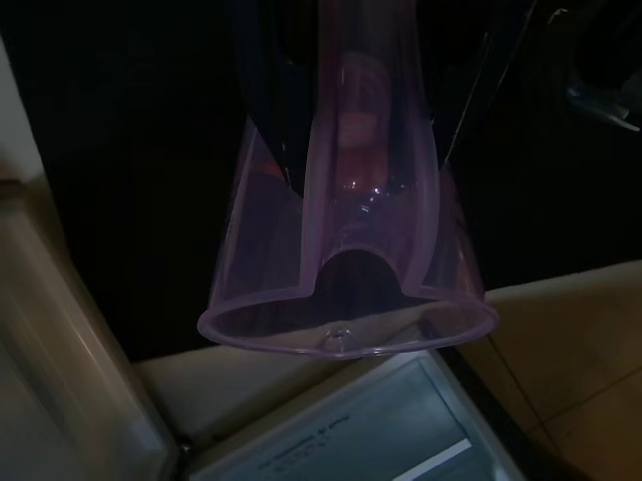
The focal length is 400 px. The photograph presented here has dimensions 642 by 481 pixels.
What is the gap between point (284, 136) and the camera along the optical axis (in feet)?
0.245

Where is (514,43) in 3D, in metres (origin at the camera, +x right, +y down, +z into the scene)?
(0.032, -0.034, 0.066)

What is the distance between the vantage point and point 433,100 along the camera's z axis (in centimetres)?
7.2

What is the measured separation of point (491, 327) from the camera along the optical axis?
4.87 inches

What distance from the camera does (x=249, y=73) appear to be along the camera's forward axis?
0.068m

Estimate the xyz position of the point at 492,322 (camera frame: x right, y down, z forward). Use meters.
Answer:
(0.052, 0.023, 0.122)

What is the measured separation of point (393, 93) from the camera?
3.01 inches

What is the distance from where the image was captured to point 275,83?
6.8 centimetres

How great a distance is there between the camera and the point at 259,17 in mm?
61

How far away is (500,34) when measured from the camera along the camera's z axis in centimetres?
6.3

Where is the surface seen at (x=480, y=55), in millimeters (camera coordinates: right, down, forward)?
(26, -31, 65)

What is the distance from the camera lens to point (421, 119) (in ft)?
0.245
